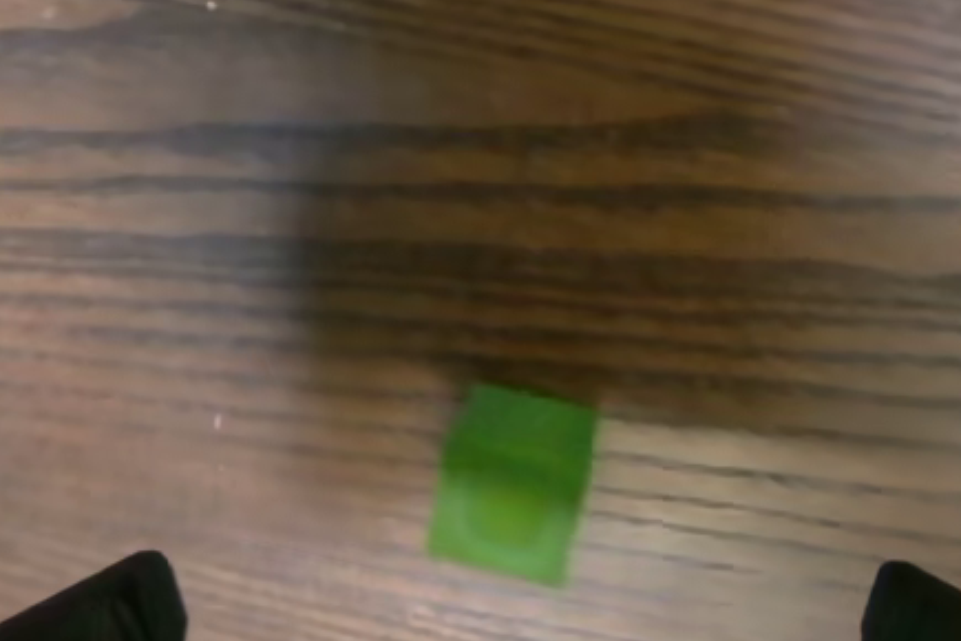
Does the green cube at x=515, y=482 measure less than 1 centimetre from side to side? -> No
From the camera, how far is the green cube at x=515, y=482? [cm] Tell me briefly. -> The camera sees the green cube at x=515, y=482 at a depth of 12.3 centimetres.
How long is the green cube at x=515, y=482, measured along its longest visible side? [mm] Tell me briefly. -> Along its longest axis, the green cube at x=515, y=482 measures 35 millimetres.
